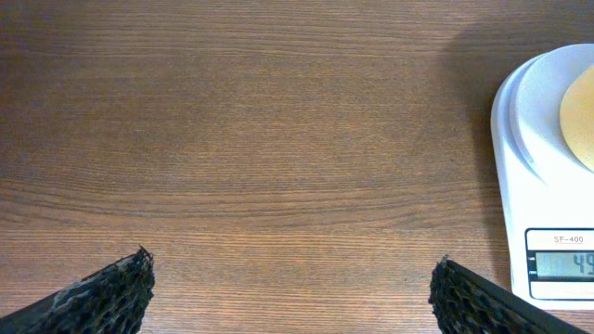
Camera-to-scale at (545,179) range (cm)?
Approx. 24 cm.

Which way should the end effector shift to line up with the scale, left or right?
Right.

